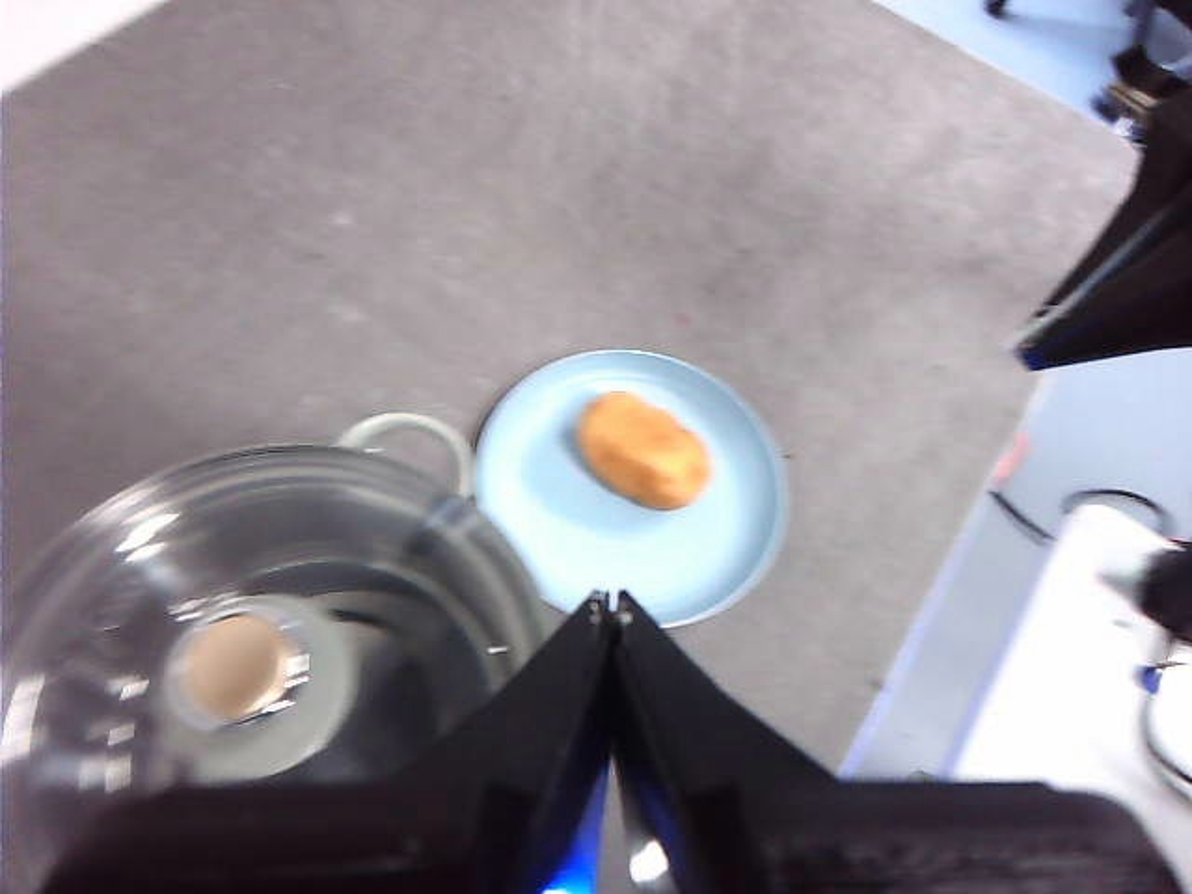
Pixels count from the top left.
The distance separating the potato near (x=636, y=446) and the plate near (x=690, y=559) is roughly 3.4 inches.
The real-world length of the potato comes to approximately 3.6 inches.
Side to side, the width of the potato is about 2.4 inches.
